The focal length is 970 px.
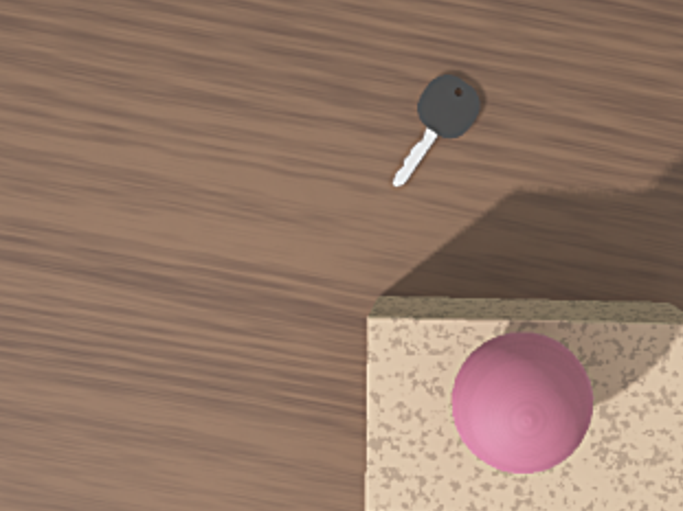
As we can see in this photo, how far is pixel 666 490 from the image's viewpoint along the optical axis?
40.3 cm

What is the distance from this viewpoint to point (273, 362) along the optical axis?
0.486 m

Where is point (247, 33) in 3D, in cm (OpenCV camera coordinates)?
(-4.4, -10.5, 47.3)

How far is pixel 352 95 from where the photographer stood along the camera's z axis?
47.0 cm

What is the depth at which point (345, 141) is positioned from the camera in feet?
1.550

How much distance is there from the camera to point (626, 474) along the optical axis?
1.328 feet

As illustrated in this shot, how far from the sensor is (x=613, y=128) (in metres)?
0.458

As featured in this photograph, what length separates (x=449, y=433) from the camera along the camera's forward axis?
1.350ft

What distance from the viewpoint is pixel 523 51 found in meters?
0.459

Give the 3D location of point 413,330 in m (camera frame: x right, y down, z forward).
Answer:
(0.031, 0.032, 0.409)

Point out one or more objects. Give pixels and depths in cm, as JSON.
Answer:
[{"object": "ball", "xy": [521, 402], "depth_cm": 35.1}, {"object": "key", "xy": [442, 117], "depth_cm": 46.3}, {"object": "box", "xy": [618, 446], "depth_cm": 40.4}]
